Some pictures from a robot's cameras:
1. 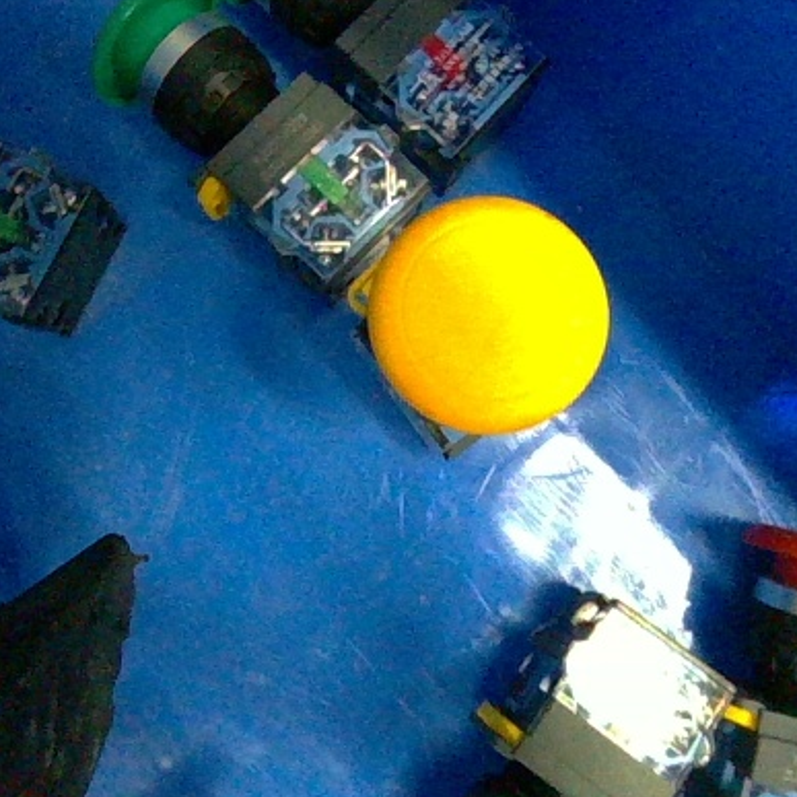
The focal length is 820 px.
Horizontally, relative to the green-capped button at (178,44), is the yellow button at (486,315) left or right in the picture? Right
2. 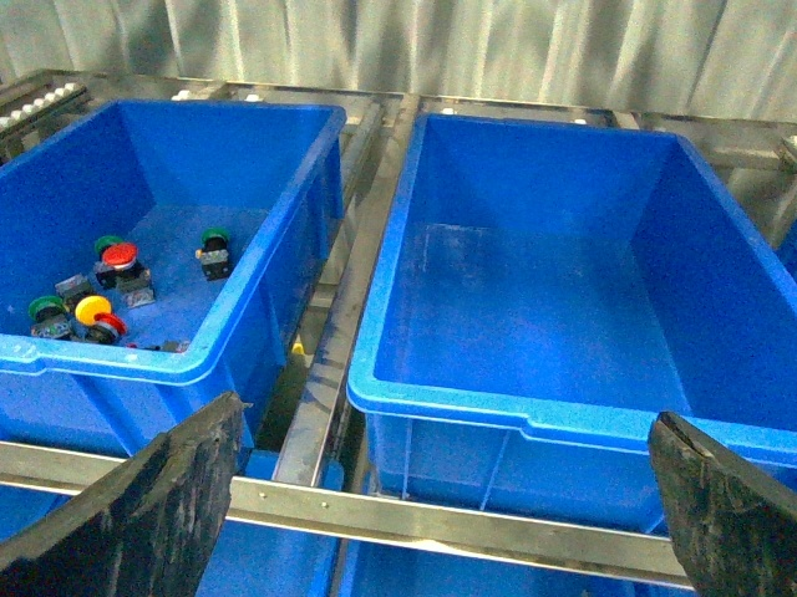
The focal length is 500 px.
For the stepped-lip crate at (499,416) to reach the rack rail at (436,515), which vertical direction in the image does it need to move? Down
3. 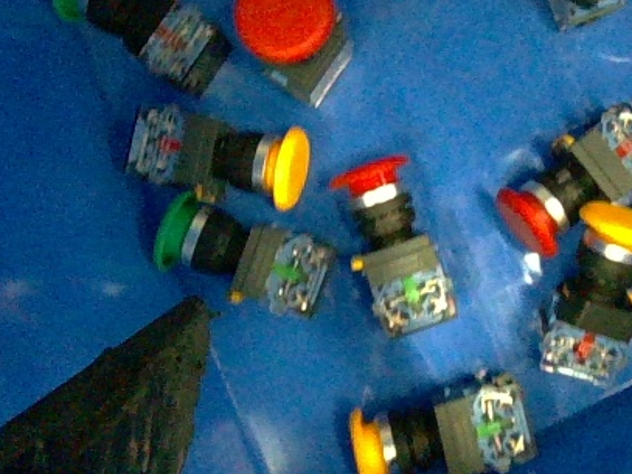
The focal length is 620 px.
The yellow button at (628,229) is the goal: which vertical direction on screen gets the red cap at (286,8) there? Down
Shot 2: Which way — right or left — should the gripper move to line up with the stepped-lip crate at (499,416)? Right
